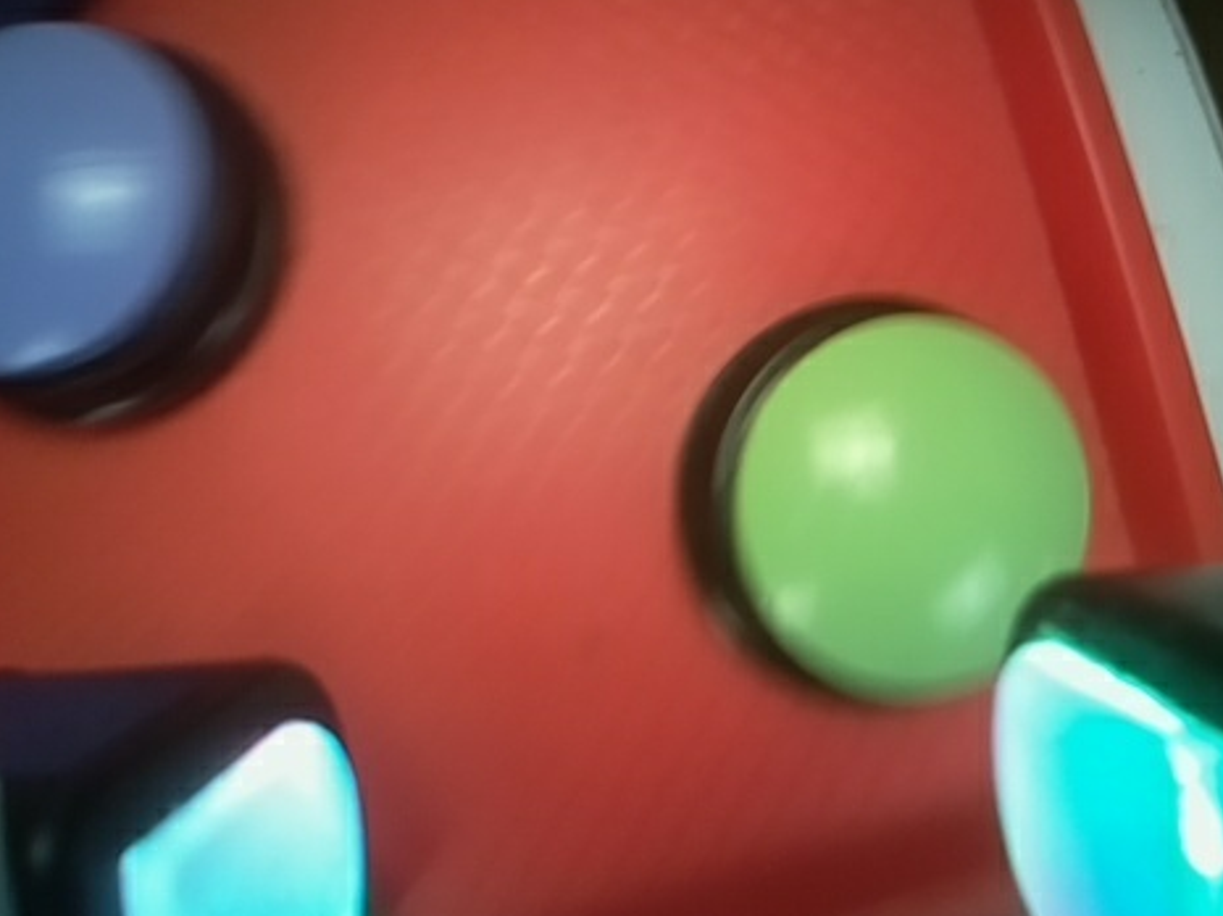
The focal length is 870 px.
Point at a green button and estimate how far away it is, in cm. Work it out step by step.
Location: (911, 490)
Edge pixels: (787, 653), (1019, 353)
Apparent span = √((1019 − 787)² + (653 − 353)²) = 379 px
True span ≈ 7.7 cm
Distance from the camera = focal length × true span / apparent span = 870 × 7.7 / 379 = 17.7 cm
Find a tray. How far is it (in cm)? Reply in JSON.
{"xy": [629, 59], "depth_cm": 21.6}
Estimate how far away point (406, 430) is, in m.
0.198
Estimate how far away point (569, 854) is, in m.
0.188
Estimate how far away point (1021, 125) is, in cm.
21.9
